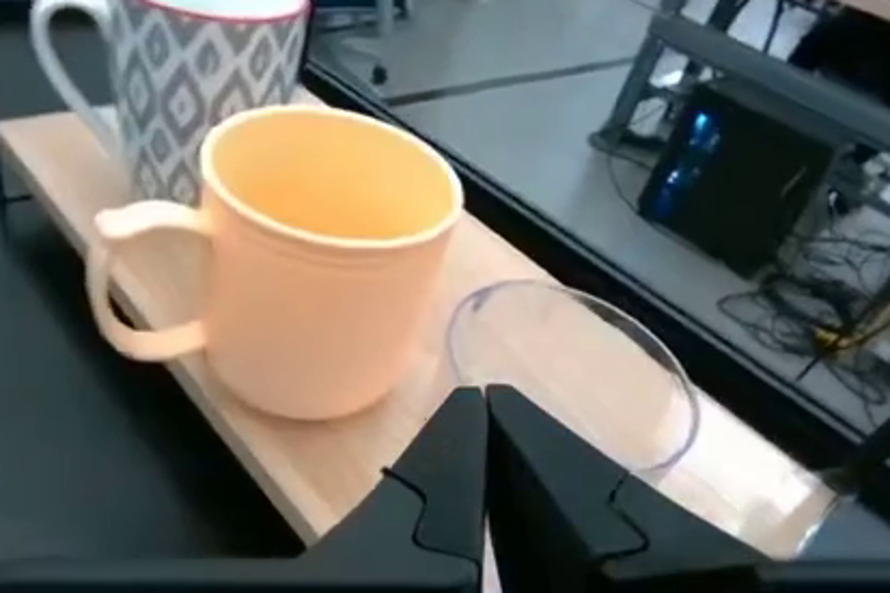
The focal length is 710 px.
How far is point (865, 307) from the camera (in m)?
1.827
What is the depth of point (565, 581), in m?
0.066
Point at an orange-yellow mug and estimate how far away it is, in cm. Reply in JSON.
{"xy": [326, 214], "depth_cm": 26.5}
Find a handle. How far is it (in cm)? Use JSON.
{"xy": [154, 346], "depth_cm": 23.7}
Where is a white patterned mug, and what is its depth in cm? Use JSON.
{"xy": [201, 14], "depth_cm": 26.4}
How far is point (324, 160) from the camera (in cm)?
25.8
